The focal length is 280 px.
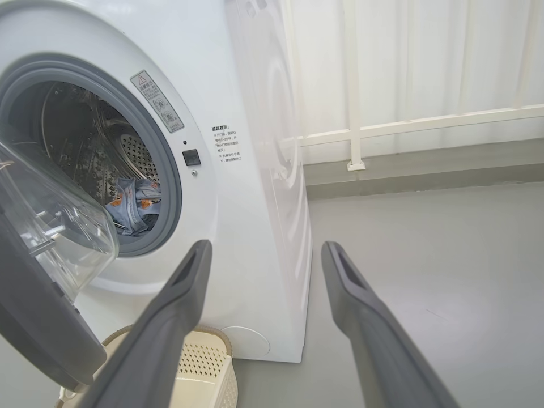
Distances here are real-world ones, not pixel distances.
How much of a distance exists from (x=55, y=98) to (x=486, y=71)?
1.410 m

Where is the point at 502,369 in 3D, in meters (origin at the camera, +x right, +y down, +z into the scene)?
(0.433, 0.309, 0.504)

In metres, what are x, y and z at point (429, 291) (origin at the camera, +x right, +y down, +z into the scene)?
(0.394, 0.220, 0.701)

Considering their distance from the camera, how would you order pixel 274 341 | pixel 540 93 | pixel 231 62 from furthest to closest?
pixel 540 93
pixel 274 341
pixel 231 62

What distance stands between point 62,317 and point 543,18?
1.573 meters

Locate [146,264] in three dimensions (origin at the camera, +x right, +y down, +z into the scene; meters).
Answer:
(-0.245, 0.117, 0.518)

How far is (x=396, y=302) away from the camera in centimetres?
68.8

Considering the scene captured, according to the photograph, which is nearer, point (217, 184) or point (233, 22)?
point (233, 22)

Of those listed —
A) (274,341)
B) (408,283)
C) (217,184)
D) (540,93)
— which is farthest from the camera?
(540,93)

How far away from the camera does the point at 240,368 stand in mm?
587

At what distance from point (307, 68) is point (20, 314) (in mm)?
1283

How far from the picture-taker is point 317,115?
131.6 cm

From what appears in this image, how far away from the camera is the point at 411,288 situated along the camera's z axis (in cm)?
72.5

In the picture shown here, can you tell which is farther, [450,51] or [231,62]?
[450,51]

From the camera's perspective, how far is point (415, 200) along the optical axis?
111.6 cm

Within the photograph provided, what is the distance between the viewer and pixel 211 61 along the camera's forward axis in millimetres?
319

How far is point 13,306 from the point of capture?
0.613 feet

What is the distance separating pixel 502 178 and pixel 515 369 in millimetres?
842

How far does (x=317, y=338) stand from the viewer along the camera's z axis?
63.0cm

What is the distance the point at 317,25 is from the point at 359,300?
1319 mm

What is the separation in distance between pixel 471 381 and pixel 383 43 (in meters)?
1.160

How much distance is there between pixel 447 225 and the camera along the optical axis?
3.078ft

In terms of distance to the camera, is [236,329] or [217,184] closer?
[217,184]
